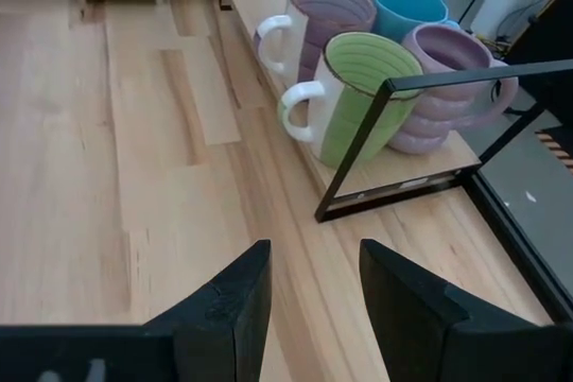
Query: If the goal is to get the blue mug @ 397,22 nearer the photo's vertical midline, should I tap its right or left side?
Result: Right.
Query: Seen from the camera, to align the gripper with the thin black post @ 385,91, should I move the gripper right or left?
Result: Right.
